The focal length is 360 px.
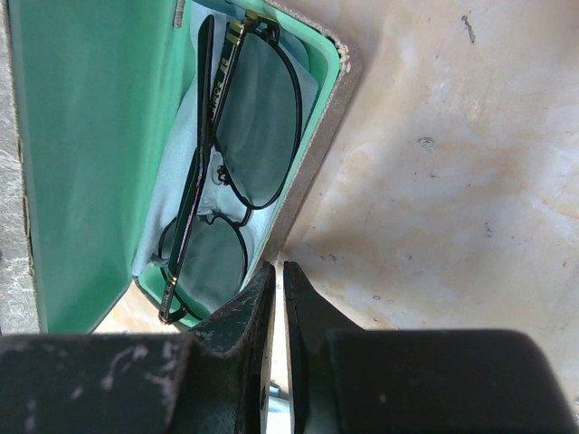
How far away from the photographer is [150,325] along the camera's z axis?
0.792 ft

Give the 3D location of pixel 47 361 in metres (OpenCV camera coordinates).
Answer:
(-0.022, 0.013, 0.032)

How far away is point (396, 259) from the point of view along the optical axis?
0.405ft

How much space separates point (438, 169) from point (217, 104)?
82 millimetres

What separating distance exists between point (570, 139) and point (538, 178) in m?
0.01

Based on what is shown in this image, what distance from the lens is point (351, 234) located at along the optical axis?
5.12 inches

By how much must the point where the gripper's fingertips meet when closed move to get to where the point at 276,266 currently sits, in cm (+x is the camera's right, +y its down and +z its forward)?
(-0.2, 0.0, 0.6)

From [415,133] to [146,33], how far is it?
10.4 cm

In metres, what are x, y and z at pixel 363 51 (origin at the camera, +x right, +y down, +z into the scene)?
(0.022, -0.051, 0.107)

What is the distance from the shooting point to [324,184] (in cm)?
13.0

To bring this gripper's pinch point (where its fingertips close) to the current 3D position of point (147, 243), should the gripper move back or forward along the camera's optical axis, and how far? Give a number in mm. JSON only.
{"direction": "forward", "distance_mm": 19}

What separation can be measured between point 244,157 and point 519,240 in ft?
0.31

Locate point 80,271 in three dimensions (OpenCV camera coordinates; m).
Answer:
(-0.090, 0.022, 0.152)

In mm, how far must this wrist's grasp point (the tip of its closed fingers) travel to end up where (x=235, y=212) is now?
30

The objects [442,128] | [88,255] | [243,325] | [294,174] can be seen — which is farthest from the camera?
[88,255]

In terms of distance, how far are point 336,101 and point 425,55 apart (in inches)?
1.09

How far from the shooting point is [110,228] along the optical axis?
161 millimetres

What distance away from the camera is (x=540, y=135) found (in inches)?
3.52

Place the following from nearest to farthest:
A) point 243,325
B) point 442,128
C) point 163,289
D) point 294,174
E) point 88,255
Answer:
1. point 243,325
2. point 442,128
3. point 294,174
4. point 88,255
5. point 163,289

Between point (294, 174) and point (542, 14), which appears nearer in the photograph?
point (542, 14)

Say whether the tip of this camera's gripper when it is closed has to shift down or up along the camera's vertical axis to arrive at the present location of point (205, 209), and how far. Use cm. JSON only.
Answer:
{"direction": "up", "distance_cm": 2.5}

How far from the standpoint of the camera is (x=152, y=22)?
0.13 meters

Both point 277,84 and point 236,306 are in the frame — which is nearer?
point 236,306

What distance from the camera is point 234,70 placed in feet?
0.42

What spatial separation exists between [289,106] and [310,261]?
0.202ft

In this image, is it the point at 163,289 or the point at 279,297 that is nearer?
the point at 279,297

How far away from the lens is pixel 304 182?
12.9cm
